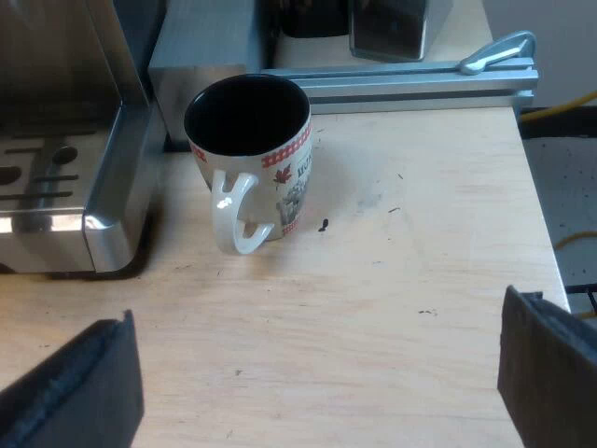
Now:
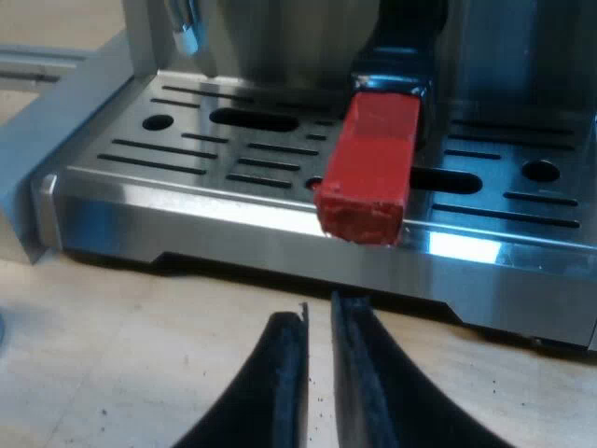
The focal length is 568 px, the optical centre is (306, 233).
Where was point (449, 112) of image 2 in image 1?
[17, 116]
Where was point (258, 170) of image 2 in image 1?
out of view
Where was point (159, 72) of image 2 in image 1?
out of view
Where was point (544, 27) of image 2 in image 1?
[53, 47]
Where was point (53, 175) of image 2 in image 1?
out of view
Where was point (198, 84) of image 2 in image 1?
out of view
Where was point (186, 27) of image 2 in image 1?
out of view
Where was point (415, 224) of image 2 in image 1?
out of view
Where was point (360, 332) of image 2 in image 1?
on the gripper
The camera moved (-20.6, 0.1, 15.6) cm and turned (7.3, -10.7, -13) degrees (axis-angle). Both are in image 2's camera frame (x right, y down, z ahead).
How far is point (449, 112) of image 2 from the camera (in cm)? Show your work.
Same point in image 1: (17, 116)
Lens distortion: small
Without the rotation = (17, 116) rotated by (-7.3, 10.7, 13) degrees = (166, 150)
Parallax in x = 166 - 449 = -283 px
Pixels from centre = 166 - 306 = -140 px
Depth = (focal length * move right - pixels from centre * move ahead) / parallax = (568 * (-20.6) - (-140) * 15.6) / (-283) = (-11700.8 - (-2184)) / (-283) = -9516.8 / (-283) = 33.6 cm
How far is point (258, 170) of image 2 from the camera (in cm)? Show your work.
Same point in image 1: out of view, so can't triangulate
Depth by eye ≈ 30.9 cm
